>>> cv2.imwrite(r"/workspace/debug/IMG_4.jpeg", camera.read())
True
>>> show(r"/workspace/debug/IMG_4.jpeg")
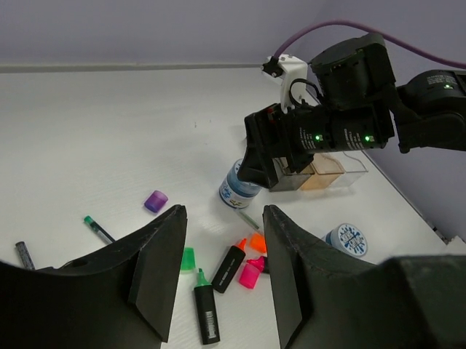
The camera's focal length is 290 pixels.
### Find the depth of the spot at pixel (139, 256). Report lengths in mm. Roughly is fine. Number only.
81

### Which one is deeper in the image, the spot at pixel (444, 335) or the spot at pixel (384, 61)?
spot at pixel (384, 61)

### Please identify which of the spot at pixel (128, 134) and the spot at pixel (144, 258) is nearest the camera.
spot at pixel (144, 258)

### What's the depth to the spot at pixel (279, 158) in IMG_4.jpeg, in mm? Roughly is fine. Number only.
412

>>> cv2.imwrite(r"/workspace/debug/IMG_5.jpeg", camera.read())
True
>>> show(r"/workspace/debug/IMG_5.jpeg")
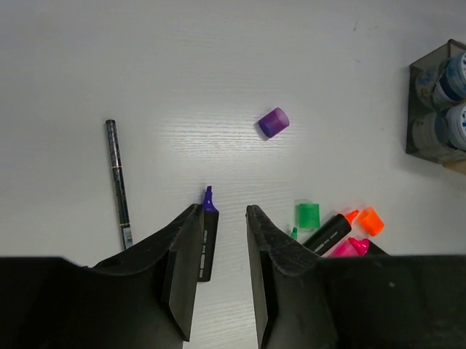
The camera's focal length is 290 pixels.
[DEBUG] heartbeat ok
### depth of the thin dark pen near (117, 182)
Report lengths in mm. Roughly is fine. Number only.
279

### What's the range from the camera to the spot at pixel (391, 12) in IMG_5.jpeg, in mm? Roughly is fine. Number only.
451

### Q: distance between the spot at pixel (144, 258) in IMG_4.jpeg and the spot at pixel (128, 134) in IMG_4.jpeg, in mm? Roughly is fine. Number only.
484

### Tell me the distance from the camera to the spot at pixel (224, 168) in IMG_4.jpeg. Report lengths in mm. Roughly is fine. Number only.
568

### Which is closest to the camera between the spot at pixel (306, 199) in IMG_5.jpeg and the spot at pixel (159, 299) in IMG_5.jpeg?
spot at pixel (159, 299) in IMG_5.jpeg

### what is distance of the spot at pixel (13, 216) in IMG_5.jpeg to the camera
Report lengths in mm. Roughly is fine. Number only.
251

